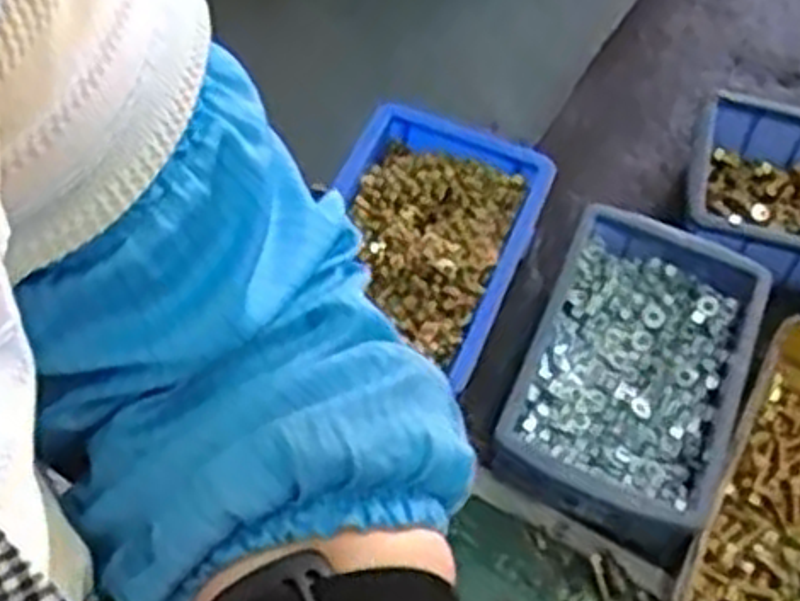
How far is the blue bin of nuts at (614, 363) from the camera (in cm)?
52.7
